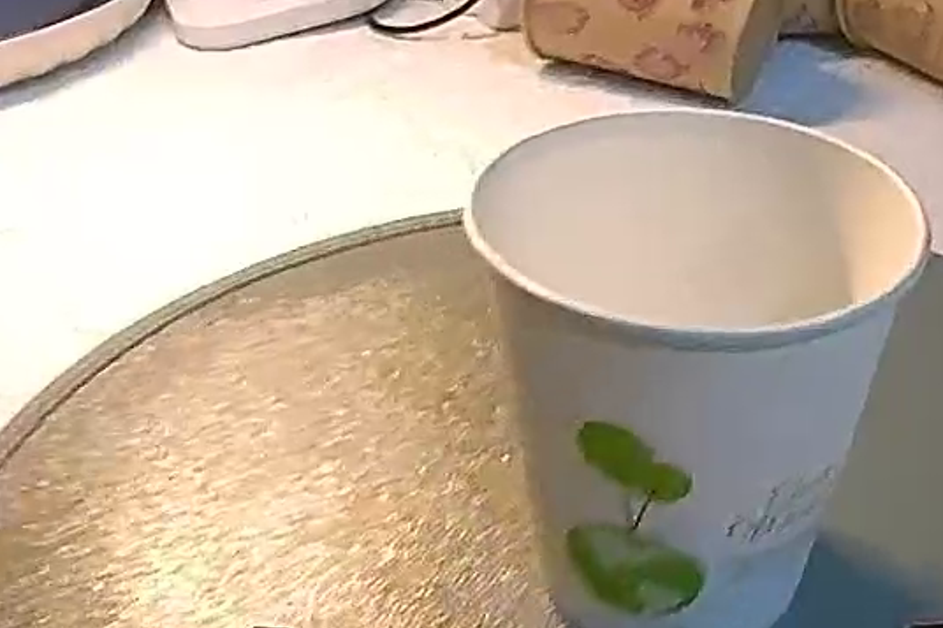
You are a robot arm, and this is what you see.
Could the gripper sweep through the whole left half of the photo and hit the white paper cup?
no
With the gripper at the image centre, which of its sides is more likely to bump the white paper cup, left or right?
right
